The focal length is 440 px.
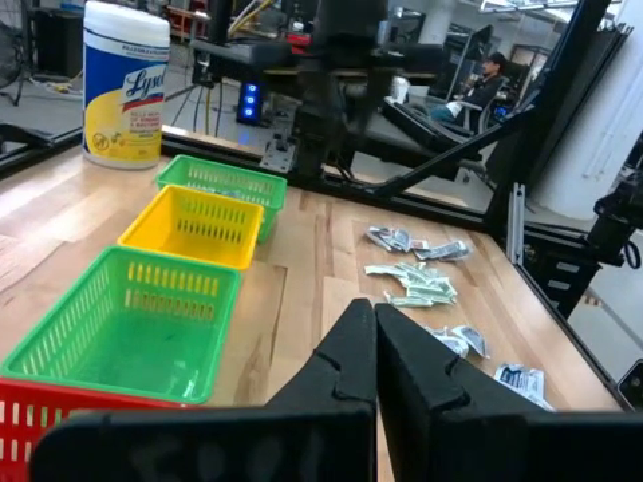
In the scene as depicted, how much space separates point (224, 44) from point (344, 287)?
2.874 ft

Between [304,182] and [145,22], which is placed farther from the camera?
[304,182]

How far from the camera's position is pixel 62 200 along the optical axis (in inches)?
20.78

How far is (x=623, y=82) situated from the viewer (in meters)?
3.353

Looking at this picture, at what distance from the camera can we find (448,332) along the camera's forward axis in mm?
488

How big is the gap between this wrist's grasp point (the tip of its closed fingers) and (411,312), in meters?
0.416

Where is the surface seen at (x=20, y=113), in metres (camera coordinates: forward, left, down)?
(2.979, 2.021, -0.860)

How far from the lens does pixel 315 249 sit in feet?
1.914

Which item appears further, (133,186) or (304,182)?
(304,182)

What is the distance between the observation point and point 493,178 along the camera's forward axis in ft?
2.702

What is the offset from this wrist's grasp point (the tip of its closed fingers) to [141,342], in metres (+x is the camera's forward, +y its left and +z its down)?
(0.254, 0.164, 0.064)

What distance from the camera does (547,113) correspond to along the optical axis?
0.711 metres

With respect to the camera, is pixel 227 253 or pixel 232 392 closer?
pixel 232 392

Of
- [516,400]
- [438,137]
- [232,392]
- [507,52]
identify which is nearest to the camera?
[516,400]

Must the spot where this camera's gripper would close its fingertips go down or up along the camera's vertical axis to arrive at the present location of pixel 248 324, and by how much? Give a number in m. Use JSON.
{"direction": "down", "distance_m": 0.061}

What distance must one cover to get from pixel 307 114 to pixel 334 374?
0.687m

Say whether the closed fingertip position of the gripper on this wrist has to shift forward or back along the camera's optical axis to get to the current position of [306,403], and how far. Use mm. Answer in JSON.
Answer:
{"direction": "back", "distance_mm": 49}

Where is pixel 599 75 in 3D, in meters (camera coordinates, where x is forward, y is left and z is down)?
(3.366, -2.226, -1.325)

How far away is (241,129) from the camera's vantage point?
10.707ft

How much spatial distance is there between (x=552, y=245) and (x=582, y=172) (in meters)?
3.435

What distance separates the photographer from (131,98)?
0.607 metres

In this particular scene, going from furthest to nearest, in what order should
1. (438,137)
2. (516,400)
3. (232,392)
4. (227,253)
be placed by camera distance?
(438,137) > (227,253) > (232,392) > (516,400)

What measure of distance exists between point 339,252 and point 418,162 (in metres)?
0.528

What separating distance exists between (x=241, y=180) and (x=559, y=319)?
1.573 ft

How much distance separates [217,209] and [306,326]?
6.95 inches

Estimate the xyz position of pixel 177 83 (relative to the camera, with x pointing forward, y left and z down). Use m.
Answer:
(3.593, 1.175, -1.287)

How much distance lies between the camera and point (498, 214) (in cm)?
78.3
